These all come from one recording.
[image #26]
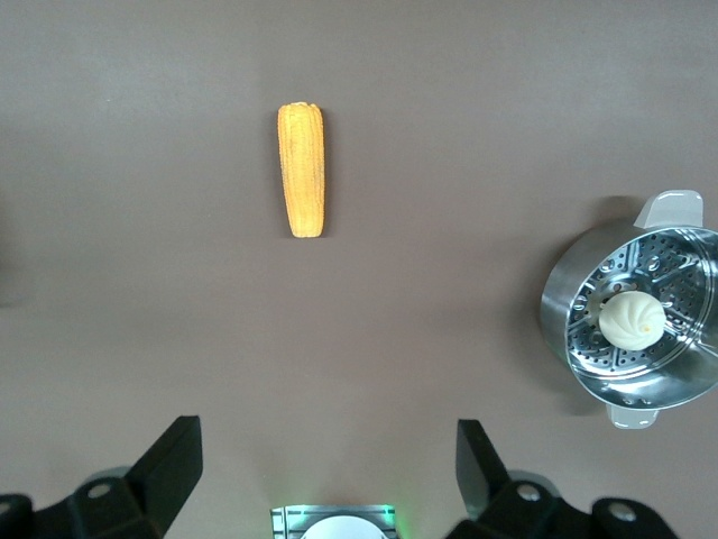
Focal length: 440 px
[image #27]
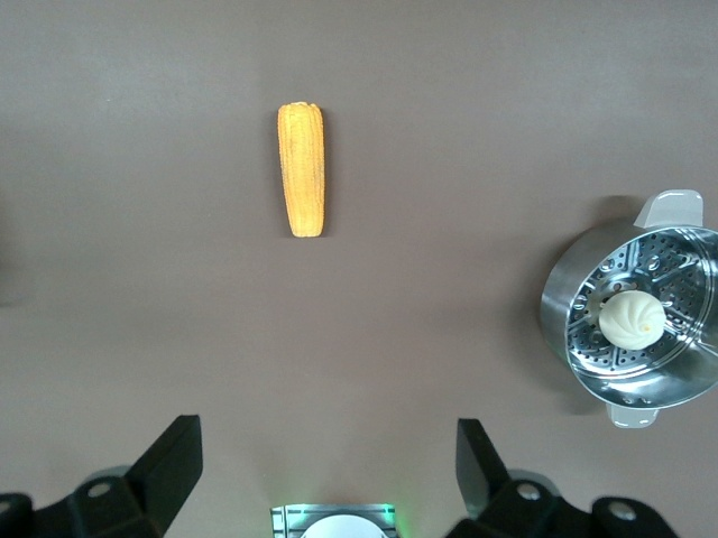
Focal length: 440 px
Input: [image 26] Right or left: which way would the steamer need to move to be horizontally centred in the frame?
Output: Left
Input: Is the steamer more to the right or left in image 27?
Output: Right
